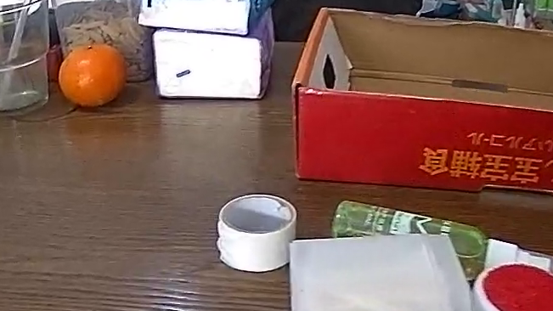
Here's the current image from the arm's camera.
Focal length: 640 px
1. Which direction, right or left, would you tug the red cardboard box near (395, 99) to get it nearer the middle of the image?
left
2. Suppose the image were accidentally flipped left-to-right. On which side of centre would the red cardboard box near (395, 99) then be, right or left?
left
